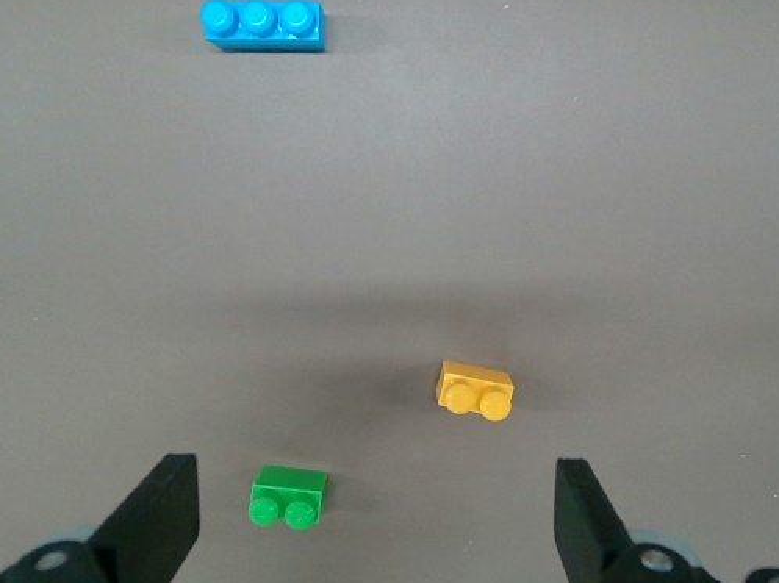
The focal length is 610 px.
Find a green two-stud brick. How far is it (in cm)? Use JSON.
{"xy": [285, 493], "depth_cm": 53.4}
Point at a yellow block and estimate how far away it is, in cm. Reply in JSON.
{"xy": [466, 386], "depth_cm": 52.4}
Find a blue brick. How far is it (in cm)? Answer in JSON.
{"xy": [258, 24], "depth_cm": 47.9}
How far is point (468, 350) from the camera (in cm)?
56.4
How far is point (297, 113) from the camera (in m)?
0.537
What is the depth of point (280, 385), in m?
0.565
